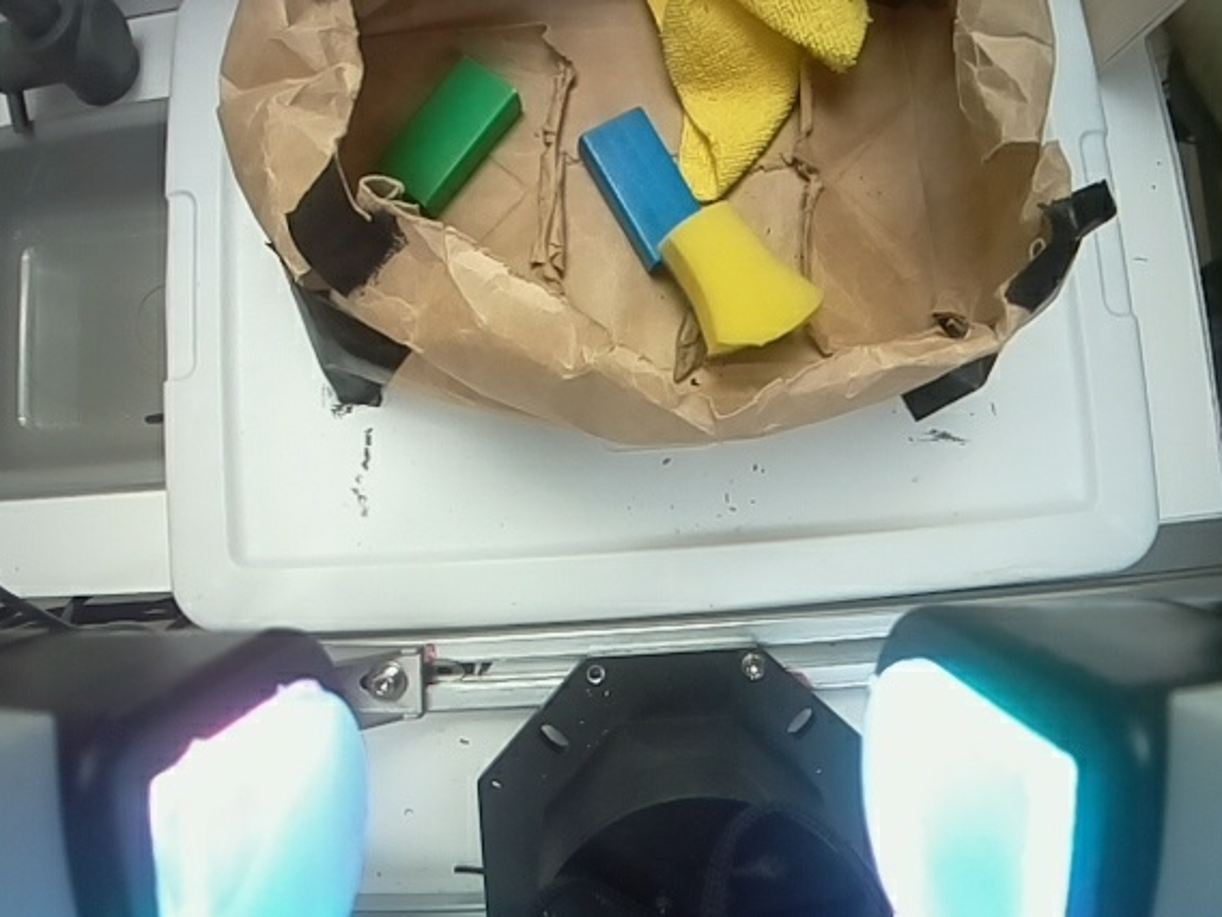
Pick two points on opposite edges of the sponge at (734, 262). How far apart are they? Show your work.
Real span ≈ 5.4 cm
Opposite edges: (706, 206), (773, 339)
Span in the image = √((773 - 706)² + (339 - 206)²) = 149 px
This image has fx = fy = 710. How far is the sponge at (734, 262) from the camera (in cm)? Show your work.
Depth = focal length · real span / span in the image = 710 · 5.4 / 149 = 25.7 cm
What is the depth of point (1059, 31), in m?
0.29
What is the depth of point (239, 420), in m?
0.29
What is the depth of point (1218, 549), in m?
0.29
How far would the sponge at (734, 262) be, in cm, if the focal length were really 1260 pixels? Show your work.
Depth = focal length · real span / span in the image = 1260 · 5.4 / 149 = 45.7 cm
